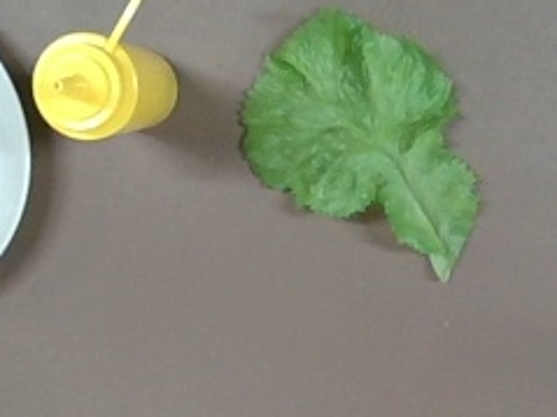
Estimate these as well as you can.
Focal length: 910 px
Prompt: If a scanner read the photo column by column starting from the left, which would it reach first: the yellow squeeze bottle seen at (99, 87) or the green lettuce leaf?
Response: the yellow squeeze bottle

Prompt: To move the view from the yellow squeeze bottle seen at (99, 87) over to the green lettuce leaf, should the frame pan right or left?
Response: right

